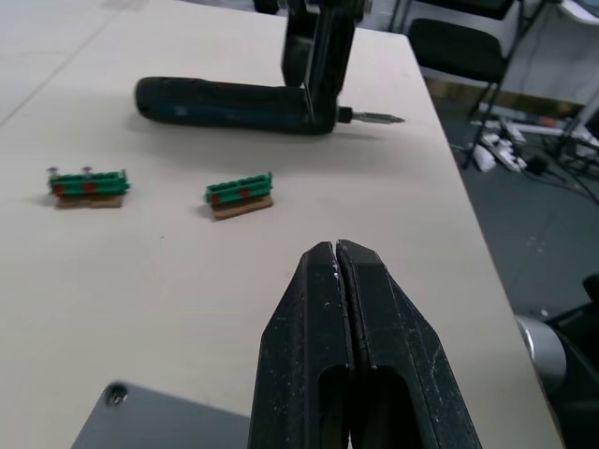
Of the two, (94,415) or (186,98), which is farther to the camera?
(186,98)

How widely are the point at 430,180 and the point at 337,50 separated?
0.14 metres

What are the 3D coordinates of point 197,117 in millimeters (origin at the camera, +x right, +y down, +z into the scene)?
(-93, -96, 331)

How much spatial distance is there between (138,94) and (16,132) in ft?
0.34

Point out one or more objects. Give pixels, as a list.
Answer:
- lid (149, 422)

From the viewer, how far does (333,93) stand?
1.013ft

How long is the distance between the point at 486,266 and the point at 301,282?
0.23 m

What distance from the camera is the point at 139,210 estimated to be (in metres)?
0.26

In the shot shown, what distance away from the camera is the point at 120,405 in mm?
120

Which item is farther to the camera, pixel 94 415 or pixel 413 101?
pixel 413 101

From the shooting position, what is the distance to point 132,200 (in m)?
0.27

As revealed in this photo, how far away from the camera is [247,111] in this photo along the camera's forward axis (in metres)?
0.33

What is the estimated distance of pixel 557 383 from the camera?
0.978 ft

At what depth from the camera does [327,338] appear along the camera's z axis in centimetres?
6.3

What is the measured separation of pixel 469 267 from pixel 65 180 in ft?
0.94

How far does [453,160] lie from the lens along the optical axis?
35.5 cm

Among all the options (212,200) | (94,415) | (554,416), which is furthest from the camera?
(212,200)

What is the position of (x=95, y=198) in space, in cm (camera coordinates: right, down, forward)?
(-14.5, -1.8, 26.0)
